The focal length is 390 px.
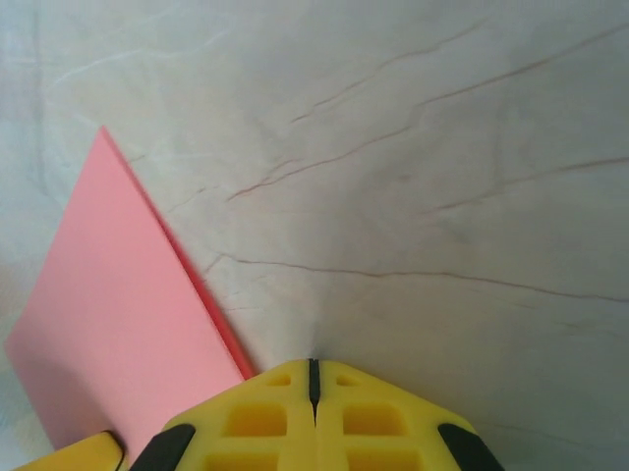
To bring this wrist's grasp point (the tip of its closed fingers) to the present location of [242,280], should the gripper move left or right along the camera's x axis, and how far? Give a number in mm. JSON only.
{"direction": "left", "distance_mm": 19}

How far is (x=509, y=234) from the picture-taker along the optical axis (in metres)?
0.06

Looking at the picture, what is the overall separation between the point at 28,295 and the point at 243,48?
0.19m

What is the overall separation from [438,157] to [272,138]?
0.04m

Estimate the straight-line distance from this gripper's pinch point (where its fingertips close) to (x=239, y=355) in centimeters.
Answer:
2.7

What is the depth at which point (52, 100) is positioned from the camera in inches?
4.98

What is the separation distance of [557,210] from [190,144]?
0.08m

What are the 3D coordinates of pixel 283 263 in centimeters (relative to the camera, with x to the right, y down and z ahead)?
(-0.6, 0.6, 9.0)

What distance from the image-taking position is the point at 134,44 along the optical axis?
9.6 cm

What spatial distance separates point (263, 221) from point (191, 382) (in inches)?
2.83

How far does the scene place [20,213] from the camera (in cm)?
17.0

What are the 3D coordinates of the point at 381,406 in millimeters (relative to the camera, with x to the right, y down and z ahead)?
(13, 31, 70)

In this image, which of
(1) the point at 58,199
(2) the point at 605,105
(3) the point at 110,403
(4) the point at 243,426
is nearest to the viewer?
(2) the point at 605,105

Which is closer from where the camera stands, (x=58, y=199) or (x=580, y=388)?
(x=580, y=388)

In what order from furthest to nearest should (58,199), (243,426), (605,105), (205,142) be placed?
(58,199) → (205,142) → (243,426) → (605,105)

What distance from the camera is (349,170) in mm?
73

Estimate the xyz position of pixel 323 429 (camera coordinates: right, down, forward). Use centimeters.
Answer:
(0.2, 3.1, 6.2)

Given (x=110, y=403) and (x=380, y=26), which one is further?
(x=110, y=403)

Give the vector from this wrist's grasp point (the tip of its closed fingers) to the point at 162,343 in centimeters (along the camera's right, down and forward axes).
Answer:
(-5.2, 0.2, 3.9)

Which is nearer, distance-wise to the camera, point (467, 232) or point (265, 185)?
point (467, 232)

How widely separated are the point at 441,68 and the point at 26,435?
373 millimetres

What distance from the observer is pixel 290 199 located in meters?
0.08

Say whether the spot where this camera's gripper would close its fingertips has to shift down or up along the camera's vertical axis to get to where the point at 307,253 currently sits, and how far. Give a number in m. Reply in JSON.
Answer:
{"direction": "up", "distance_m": 0.031}

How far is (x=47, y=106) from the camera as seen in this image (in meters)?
0.13

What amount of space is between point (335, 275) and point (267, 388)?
2.6 cm

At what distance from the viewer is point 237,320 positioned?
0.10 m

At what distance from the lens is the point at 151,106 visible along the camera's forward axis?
0.10 metres
